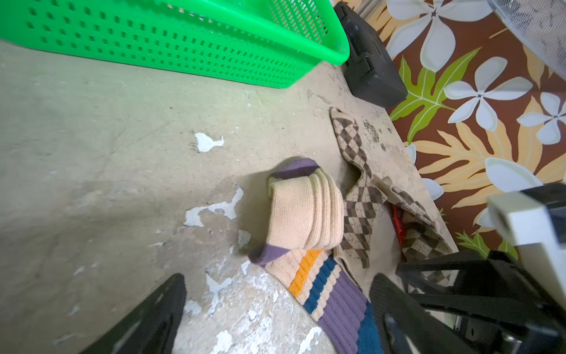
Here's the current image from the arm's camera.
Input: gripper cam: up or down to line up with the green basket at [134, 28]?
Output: up
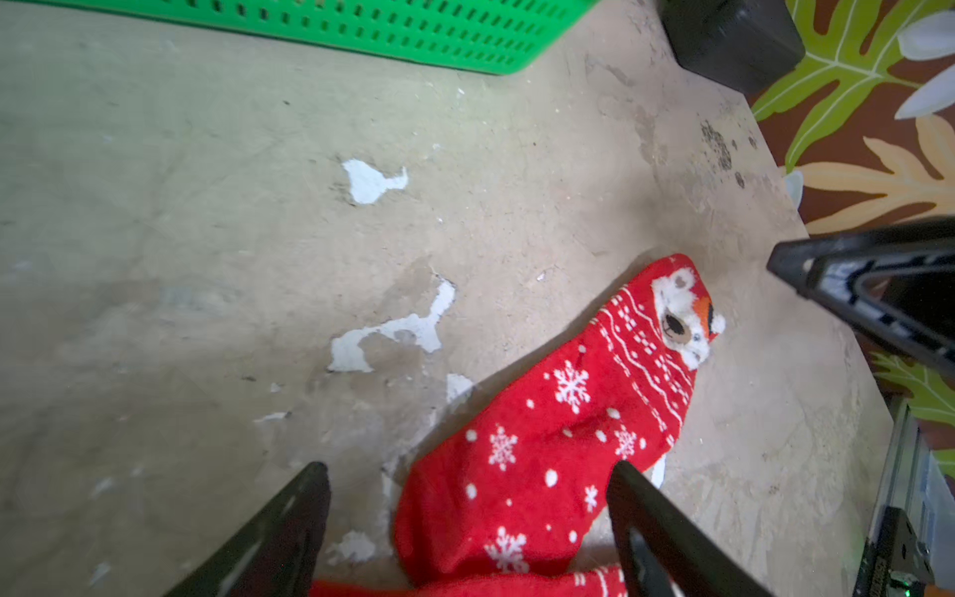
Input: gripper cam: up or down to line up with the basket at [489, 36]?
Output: up
